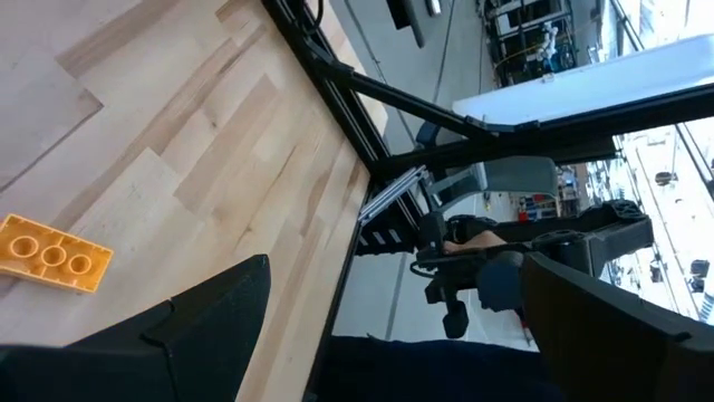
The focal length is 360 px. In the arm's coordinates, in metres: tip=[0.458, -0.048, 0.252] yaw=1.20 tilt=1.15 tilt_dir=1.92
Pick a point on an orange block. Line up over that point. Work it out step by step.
Orange block: pixel (48, 257)
Going straight down, the gripper lands at: (36, 294)
Offset right in the picture ~ -0.005 m (measured parallel to the ground, though from here the point appears right of the landing spot)
Offset up in the picture ~ 0.023 m
Picture right, in the arm's axes = (cos(yaw), sin(yaw)) = (cos(1.20), sin(1.20)) = (0.362, 0.932)
Picture up, in the arm's axes = (-sin(yaw), cos(yaw)) = (-0.932, 0.362)
Move = offset right * picture right + offset up * picture up = -0.005 * (0.362, 0.932) + 0.023 * (-0.932, 0.362) = (-0.023, 0.004) m
Goal = tip + move = (0.458, -0.048) + (-0.023, 0.004) = (0.435, -0.044) m
Distance to move = sqrt((-0.023)**2 + 0.004**2) = 0.023 m
Lined up before the move (within 0.02 m)? 0.023 >= 0.02, so no
